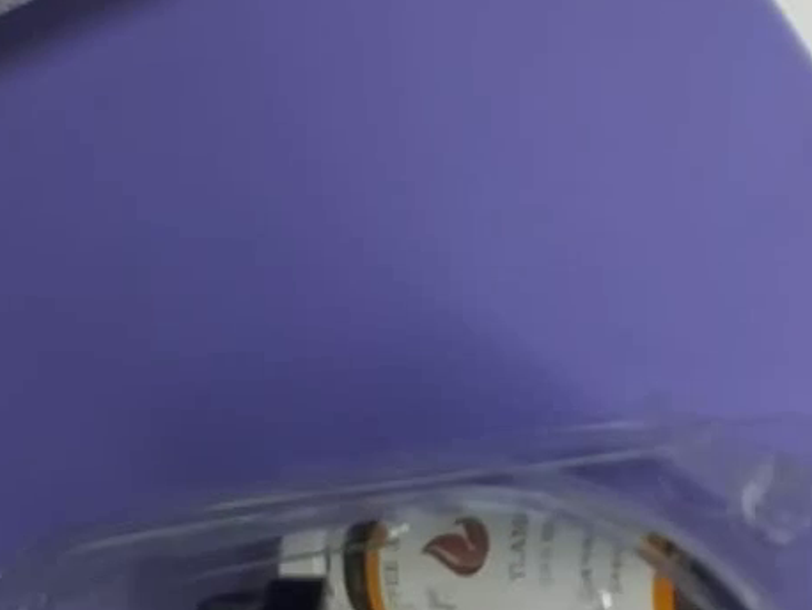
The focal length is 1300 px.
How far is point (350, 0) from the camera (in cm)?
24.2
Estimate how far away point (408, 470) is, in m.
0.26
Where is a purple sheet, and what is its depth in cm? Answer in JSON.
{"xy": [399, 174], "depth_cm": 24.8}
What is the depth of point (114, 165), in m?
0.27
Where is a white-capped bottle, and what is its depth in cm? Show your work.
Position in the image: (429, 570)
Opposite edges: (280, 567), (663, 569)
Size in pixels = √((663 - 280)² + (569 - 567)²) = 383 px
Real size ≈ 7.3 cm
Depth = focal length · real size / size in pixels = 1300 · 7.3 / 383 = 24.8 cm
